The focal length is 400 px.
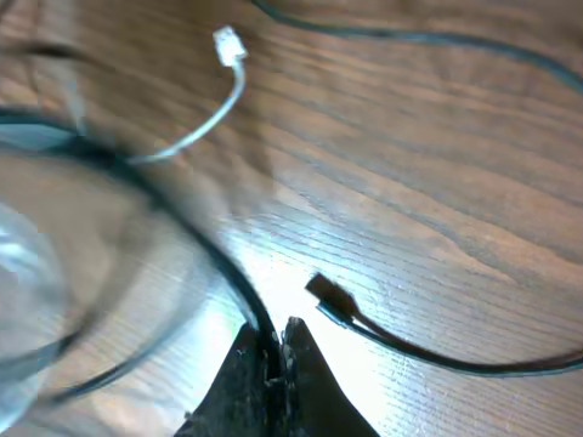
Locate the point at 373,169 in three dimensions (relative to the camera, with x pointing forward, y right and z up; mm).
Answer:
(225, 46, 28)

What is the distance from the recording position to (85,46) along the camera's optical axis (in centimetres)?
26.9

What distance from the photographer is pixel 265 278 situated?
25.8cm

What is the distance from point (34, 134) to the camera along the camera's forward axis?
29.7 cm

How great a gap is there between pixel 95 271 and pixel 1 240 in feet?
0.350

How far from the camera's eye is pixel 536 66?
0.194 m

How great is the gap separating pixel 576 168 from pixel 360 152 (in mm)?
103

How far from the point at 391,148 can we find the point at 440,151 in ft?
0.081

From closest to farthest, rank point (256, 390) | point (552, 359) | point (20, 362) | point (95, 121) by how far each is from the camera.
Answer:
point (256, 390), point (552, 359), point (95, 121), point (20, 362)

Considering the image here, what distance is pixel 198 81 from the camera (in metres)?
0.248

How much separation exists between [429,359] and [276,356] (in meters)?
0.188

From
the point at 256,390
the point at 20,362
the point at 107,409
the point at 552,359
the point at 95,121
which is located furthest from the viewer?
the point at 20,362

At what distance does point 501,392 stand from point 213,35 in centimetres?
26.7

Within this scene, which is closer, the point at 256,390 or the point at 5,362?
the point at 256,390

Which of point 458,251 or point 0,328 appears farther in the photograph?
point 0,328

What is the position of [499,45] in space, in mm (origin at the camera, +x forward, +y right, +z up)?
(197, 101, 84)

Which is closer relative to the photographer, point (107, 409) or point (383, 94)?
point (383, 94)

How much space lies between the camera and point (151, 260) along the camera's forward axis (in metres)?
0.284

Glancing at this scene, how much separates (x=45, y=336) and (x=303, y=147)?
0.286 meters

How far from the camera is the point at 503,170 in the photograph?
0.206 m

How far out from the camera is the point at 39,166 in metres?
0.301

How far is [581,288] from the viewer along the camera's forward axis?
205 mm

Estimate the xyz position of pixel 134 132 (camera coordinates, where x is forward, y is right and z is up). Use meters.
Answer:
(0.269, -0.110, 0.060)
